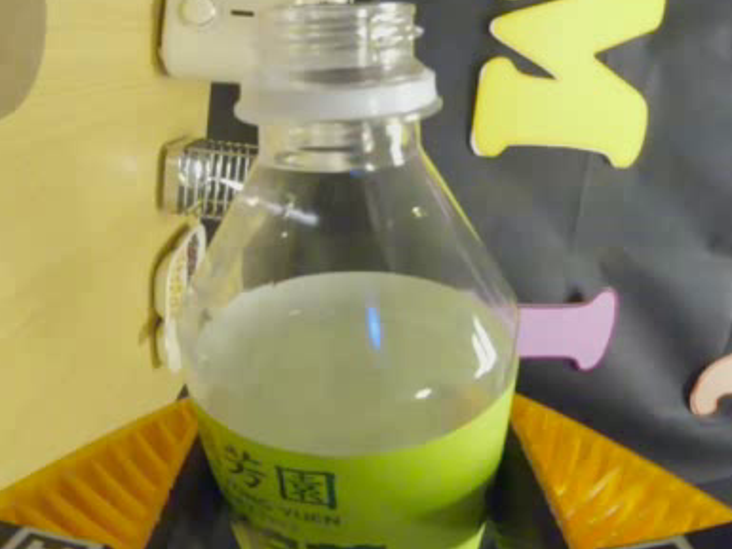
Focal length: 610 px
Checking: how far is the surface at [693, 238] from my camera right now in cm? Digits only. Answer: 92.7
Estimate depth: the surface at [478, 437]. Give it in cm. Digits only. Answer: 10.0
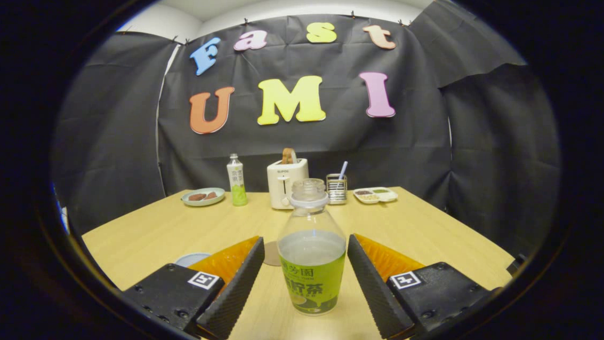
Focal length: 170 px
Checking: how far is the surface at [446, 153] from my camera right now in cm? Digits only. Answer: 69.6
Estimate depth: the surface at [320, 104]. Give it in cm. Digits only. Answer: 79.4
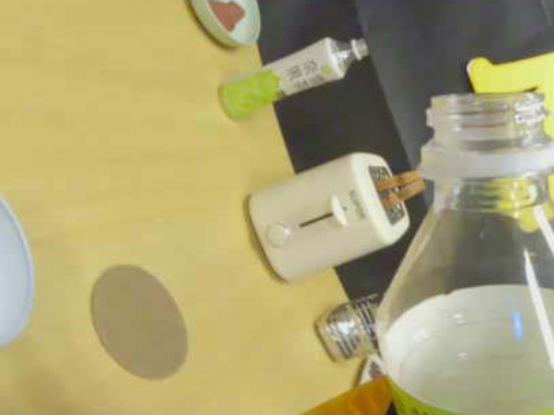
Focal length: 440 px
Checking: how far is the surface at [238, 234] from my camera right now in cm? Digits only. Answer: 58.9
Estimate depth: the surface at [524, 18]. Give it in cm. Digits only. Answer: 62.9
